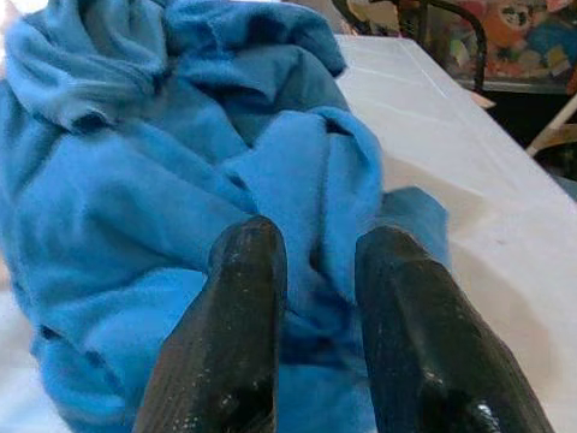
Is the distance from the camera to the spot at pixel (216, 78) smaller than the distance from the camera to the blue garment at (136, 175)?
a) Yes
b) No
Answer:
b
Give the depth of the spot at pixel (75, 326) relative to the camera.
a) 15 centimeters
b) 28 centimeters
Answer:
a
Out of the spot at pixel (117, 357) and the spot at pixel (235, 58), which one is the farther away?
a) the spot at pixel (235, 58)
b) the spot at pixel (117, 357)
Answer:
a
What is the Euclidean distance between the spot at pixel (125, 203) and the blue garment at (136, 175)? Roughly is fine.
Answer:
1 centimeter
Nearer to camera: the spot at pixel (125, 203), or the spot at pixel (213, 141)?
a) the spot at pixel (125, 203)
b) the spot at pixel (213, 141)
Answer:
a
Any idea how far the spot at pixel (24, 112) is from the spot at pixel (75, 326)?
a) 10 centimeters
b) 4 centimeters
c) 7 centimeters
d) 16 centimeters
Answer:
a
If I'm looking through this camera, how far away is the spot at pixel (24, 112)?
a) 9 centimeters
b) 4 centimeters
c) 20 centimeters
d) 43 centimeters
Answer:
c
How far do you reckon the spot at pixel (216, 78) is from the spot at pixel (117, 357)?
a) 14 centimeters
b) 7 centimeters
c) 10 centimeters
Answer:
a
